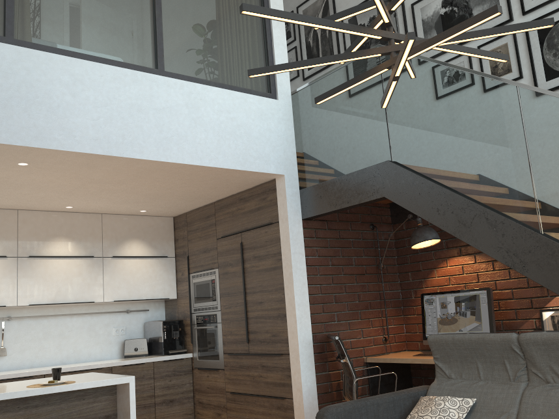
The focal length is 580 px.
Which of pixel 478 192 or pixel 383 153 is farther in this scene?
pixel 383 153

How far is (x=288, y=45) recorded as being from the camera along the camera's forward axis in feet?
24.2

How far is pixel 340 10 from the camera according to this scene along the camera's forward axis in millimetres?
6640

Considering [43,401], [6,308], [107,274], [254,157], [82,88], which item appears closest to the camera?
[43,401]

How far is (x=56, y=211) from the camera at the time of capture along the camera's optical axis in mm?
5874

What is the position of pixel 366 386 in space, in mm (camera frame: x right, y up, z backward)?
(778, -1597, -5234)

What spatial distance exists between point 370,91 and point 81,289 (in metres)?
3.51

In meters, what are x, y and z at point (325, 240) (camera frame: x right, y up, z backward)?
(0.42, -0.28, -5.27)

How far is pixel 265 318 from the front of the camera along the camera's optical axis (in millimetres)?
5222

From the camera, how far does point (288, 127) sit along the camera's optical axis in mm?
5251

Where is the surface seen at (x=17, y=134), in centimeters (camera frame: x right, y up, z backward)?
(-172, 49, -374)

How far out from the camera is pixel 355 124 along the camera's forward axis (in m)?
4.74

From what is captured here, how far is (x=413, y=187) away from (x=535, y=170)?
878 millimetres

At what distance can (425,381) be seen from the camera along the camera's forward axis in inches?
216

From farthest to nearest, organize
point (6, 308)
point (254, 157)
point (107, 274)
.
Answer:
point (107, 274) > point (6, 308) > point (254, 157)

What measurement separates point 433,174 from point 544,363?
145cm

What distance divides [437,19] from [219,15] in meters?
2.10

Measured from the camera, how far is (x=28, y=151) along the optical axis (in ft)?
12.7

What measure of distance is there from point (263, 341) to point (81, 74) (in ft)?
9.03

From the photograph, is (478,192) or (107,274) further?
(107,274)

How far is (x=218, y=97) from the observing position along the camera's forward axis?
15.8 ft

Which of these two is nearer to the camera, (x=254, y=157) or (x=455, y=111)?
(x=455, y=111)

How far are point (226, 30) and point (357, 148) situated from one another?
5.23 ft
